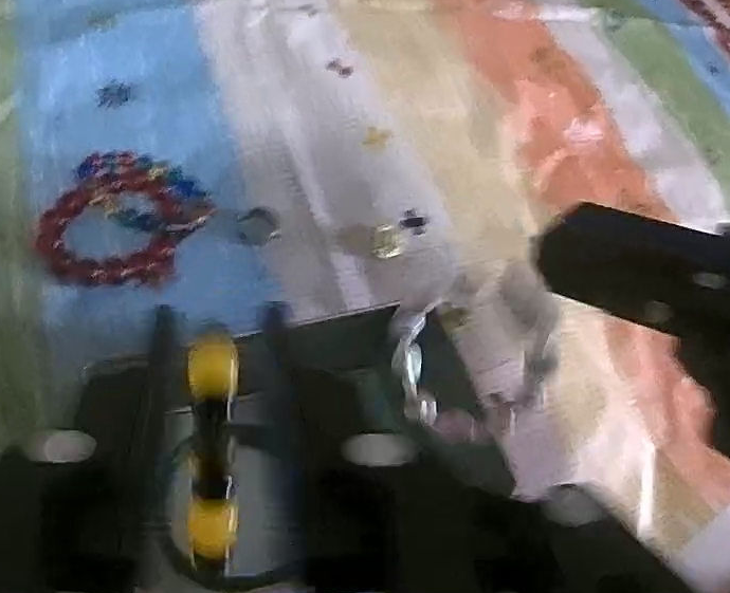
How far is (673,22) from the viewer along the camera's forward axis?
623 mm

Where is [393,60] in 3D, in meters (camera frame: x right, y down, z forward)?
(0.022, -0.156, 0.418)

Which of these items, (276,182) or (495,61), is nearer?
(276,182)

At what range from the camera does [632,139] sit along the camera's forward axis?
0.479 metres

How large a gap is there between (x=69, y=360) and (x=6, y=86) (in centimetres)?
17.4

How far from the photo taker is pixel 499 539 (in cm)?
7.3

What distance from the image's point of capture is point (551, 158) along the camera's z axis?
435mm

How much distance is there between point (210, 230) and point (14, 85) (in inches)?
5.80

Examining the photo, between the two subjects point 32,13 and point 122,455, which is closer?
point 122,455

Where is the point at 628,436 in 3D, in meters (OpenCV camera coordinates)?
(0.148, 0.081, 0.336)

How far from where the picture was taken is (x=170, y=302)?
0.297 metres

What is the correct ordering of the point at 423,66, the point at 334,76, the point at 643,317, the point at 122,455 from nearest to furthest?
the point at 122,455
the point at 643,317
the point at 334,76
the point at 423,66

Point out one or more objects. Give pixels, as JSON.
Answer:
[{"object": "pale bead bracelet", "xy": [471, 359]}]

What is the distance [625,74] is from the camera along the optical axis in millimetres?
524

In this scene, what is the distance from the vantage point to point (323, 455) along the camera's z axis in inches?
3.14

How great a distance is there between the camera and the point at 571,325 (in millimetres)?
366

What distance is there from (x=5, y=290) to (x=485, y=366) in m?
0.235

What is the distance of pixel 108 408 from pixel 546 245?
0.112 meters
